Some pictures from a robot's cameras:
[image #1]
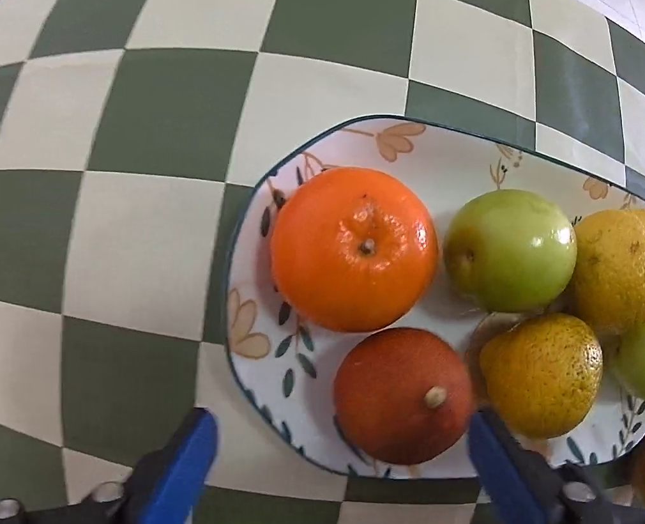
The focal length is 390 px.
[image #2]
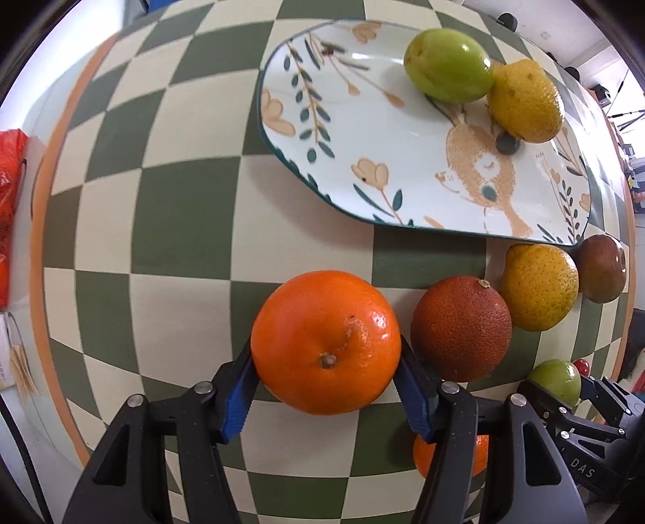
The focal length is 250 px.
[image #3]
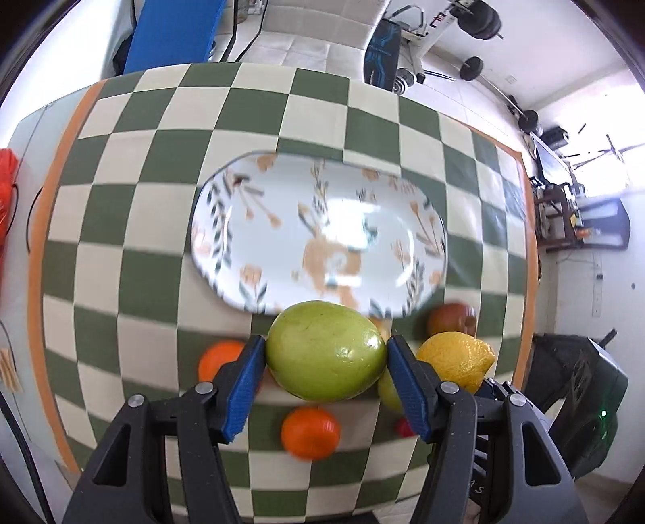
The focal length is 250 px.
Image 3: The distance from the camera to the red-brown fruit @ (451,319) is 24.9 centimetres.
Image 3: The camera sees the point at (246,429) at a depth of 23.1 centimetres.
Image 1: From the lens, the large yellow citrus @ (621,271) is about 13.1 centimetres away.
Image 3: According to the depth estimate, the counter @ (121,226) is 20.3 centimetres from the camera.
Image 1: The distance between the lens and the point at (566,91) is 19.8 centimetres.
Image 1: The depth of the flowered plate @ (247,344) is 15.1 centimetres.
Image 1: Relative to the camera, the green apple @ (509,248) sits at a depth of 13.2 centimetres.
